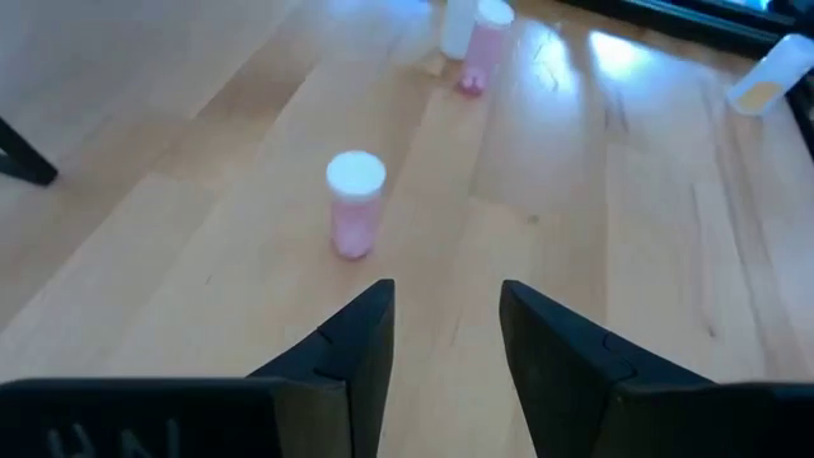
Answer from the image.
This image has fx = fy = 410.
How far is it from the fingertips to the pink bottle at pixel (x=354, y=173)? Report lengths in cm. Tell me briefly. approx 9.7cm
